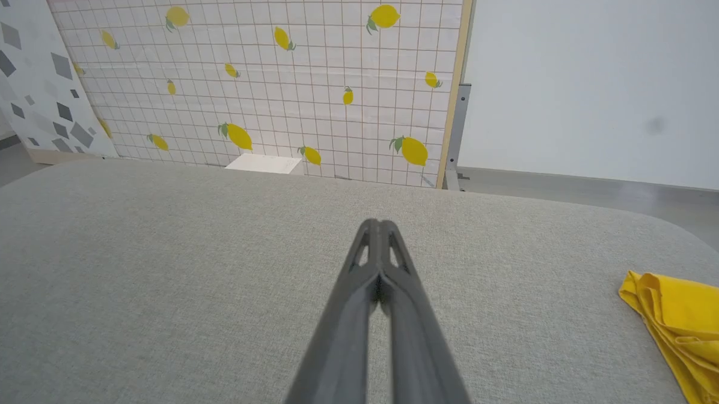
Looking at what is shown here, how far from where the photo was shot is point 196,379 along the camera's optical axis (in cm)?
20.9

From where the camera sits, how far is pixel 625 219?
37.8cm

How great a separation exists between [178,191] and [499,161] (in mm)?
999

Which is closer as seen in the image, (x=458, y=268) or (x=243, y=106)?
(x=458, y=268)

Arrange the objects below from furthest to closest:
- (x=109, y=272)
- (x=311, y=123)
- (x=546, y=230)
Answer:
(x=311, y=123) → (x=546, y=230) → (x=109, y=272)

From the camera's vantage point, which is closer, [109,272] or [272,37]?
[109,272]

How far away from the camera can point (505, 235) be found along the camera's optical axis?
33.7 cm

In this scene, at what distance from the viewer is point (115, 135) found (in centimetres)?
115.6

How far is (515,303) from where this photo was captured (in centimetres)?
25.5

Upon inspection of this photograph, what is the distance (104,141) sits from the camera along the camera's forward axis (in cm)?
119.0

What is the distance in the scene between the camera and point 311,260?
299 millimetres

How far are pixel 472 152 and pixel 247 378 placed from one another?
1031 mm

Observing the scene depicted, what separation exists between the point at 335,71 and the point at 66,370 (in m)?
0.810

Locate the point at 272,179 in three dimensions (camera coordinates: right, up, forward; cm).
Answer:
(-13.2, 3.5, 45.6)

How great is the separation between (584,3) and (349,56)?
2.137 ft

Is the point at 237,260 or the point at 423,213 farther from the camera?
the point at 423,213

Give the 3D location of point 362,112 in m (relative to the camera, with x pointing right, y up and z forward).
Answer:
(0.010, 0.267, 0.886)

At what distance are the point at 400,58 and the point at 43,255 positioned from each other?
2.576ft

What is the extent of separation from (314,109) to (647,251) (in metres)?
0.827

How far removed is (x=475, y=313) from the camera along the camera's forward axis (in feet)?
0.809

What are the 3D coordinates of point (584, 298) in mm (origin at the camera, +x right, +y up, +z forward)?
(204, -88, 260)

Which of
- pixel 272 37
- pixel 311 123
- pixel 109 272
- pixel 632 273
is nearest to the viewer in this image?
pixel 632 273

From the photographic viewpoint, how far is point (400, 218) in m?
0.364
